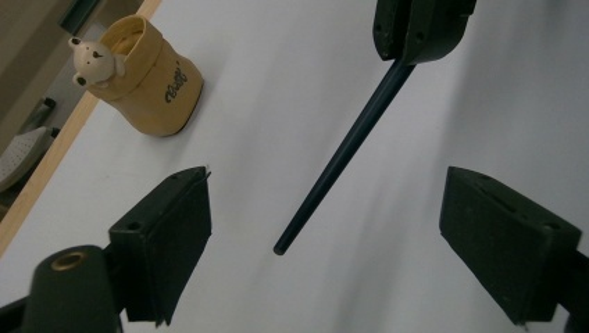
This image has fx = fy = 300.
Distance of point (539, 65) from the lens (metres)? 0.18
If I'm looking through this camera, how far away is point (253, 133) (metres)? 0.25
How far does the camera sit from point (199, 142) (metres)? 0.27
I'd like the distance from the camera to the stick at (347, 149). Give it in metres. 0.12
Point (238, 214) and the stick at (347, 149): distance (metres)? 0.13
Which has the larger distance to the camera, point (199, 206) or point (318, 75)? point (318, 75)
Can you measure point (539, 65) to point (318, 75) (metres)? 0.15
